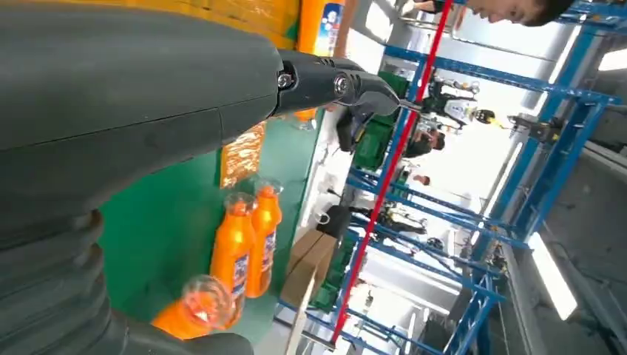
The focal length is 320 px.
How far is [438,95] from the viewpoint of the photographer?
3.418 m

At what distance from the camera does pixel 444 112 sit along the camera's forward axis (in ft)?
11.142
